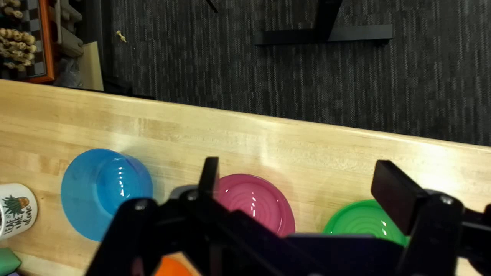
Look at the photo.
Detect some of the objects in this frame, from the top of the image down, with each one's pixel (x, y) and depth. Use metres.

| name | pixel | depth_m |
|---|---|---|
| chess piece | [16, 15] | 0.985 |
| chess board | [30, 23] | 1.005 |
| chess piece | [29, 39] | 0.989 |
| blue plastic cup | [94, 185] | 0.405 |
| pink plate | [256, 196] | 0.352 |
| white mug | [18, 209] | 0.398 |
| green plate | [367, 216] | 0.341 |

